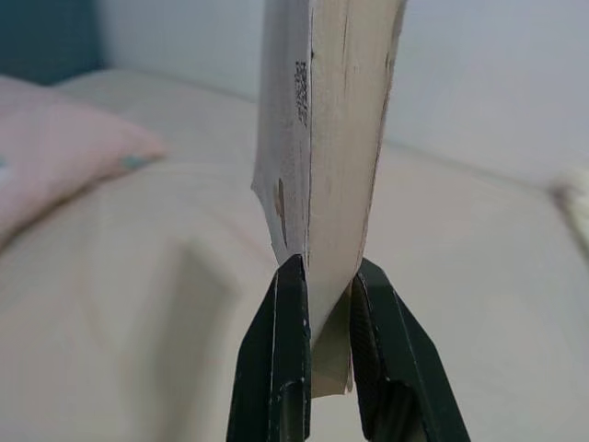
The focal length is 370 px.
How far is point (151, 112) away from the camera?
855 mm

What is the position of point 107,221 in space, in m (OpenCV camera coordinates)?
(-0.292, 0.008, 0.578)

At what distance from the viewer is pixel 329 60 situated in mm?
71

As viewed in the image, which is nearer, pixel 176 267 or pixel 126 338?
pixel 126 338

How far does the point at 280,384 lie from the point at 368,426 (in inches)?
0.96

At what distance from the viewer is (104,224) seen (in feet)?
1.876

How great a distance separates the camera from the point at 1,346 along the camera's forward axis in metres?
0.407

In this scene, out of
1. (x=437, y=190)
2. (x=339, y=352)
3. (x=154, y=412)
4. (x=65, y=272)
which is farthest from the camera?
(x=437, y=190)

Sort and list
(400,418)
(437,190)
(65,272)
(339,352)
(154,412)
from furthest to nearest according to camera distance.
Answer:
1. (437,190)
2. (65,272)
3. (154,412)
4. (339,352)
5. (400,418)

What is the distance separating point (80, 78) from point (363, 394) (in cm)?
108.6

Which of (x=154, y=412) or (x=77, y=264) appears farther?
(x=77, y=264)

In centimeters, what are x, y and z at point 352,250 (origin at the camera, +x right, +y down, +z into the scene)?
(1.2, 0.8, 8.4)

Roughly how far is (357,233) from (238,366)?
3.7 cm

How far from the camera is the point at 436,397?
63mm

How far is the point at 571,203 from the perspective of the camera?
2.826 feet

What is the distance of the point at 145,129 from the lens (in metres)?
0.721

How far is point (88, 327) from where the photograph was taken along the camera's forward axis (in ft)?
1.449

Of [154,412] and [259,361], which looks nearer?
[259,361]

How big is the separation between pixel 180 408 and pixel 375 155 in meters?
0.405

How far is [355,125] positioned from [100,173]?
649 mm

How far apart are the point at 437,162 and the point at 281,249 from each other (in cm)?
87.8

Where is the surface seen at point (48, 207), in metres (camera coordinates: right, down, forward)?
(-0.366, -0.013, 0.550)

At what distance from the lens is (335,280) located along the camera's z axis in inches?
3.41
